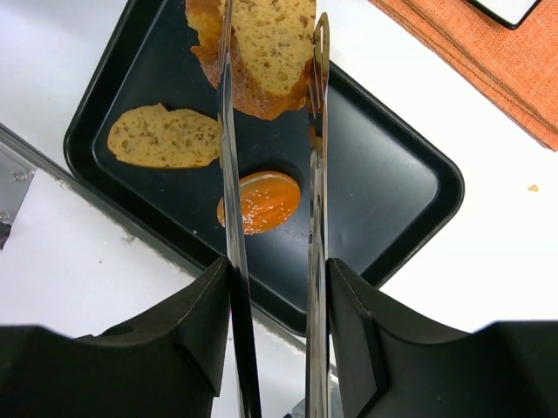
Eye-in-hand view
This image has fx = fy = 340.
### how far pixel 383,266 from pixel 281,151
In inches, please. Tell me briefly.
About 6.1 inches.

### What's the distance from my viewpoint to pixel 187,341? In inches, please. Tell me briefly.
2.9 inches from the camera.

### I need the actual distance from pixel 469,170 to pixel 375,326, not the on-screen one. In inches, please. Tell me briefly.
They're about 11.6 inches apart.

